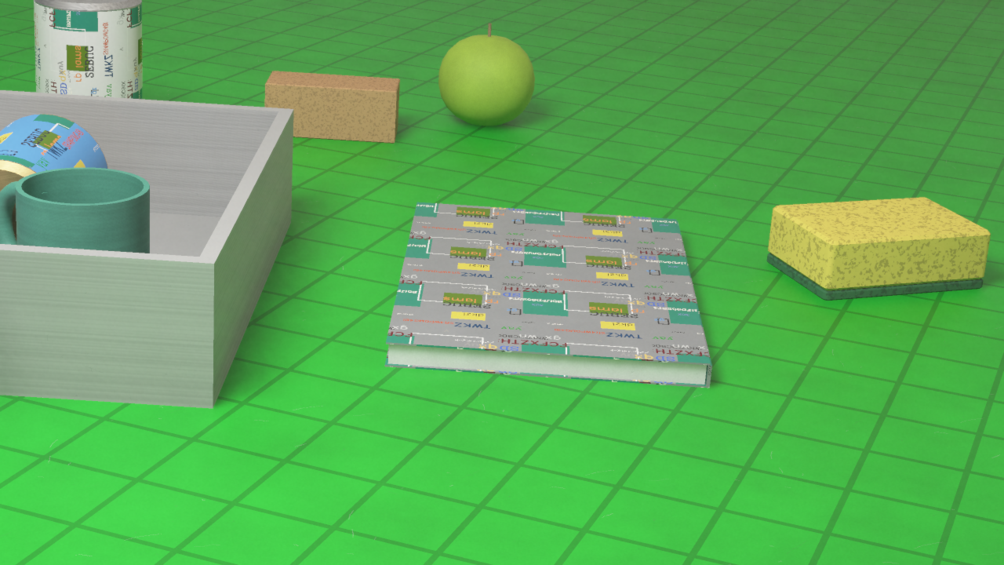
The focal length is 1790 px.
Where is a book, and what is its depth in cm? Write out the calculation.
Position in the image: (547, 297)
Opposite edges: (398, 284), (696, 303)
Size in pixels = √((696 - 398)² + (303 - 284)²) = 299 px
Physical size ≈ 17.0 cm
Depth = focal length × physical size / size in pixels = 1790 × 17.0 / 299 = 101.8 cm
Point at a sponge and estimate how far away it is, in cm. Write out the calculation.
Position in the image: (877, 248)
Opposite edges: (767, 255), (988, 242)
Size in pixels = √((988 - 767)² + (255 - 242)²) = 221 px
Physical size ≈ 13.6 cm
Depth = focal length × physical size / size in pixels = 1790 × 13.6 / 221 = 110.2 cm
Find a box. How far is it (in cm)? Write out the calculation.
Position in the image: (337, 105)
Opposite edges: (265, 102), (398, 111)
Size in pixels = √((398 - 265)² + (111 - 102)²) = 133 px
Physical size ≈ 10.0 cm
Depth = focal length × physical size / size in pixels = 1790 × 10.0 / 133 = 134.6 cm
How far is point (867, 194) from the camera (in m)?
1.30
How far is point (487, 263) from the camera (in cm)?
106.2
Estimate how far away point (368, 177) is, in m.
1.26
